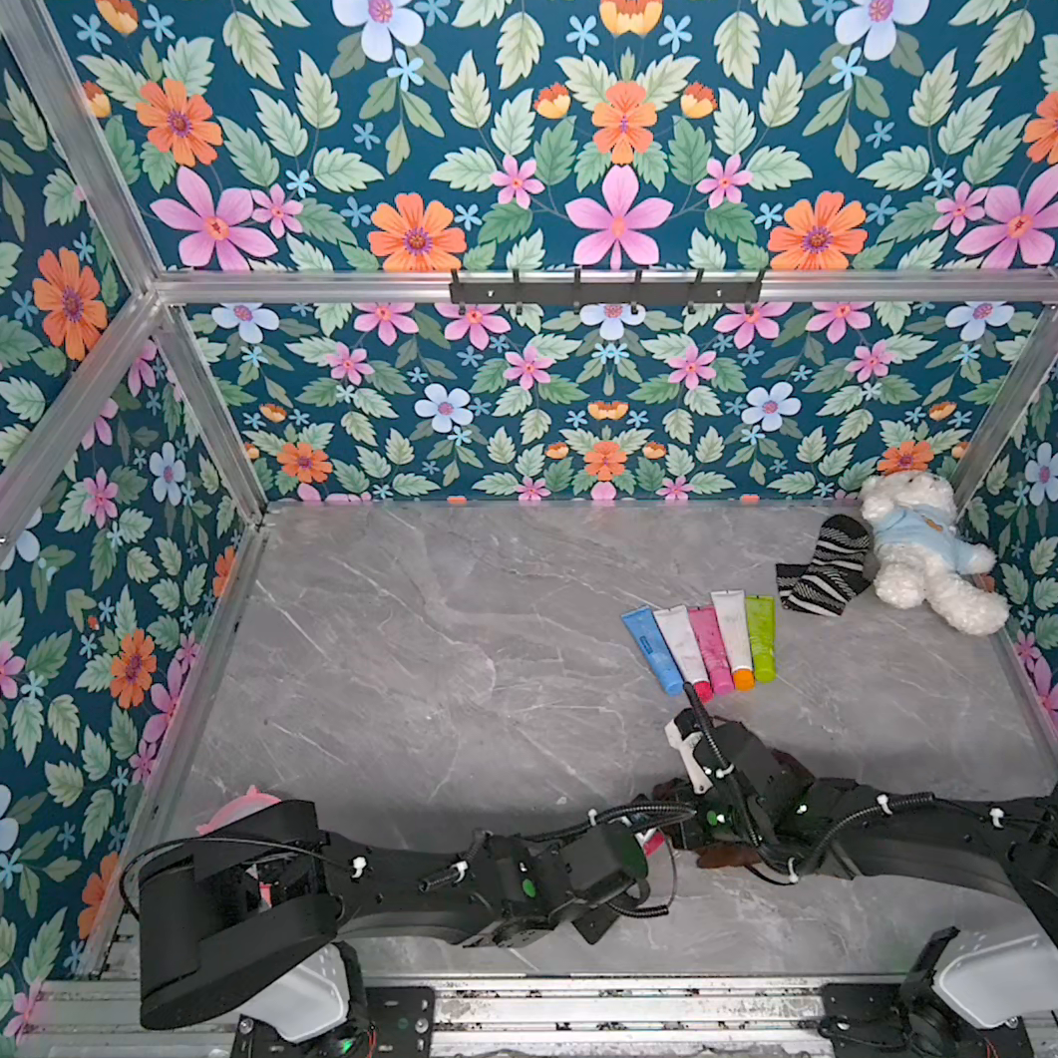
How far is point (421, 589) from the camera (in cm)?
111.6
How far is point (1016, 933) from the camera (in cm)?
55.8
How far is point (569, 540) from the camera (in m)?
1.184
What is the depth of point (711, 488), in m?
1.241
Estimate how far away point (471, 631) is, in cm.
106.3
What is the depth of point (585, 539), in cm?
118.3
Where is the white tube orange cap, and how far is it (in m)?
(731, 606), 1.082 m
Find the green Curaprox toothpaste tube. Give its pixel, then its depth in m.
(762, 609), 1.080 m
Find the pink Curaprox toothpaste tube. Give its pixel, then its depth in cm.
(706, 621), 106.4 cm
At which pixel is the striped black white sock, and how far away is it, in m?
(844, 561), 1.121 m
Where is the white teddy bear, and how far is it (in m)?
(923, 560), 1.044 m
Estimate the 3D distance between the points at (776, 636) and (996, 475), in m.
0.460
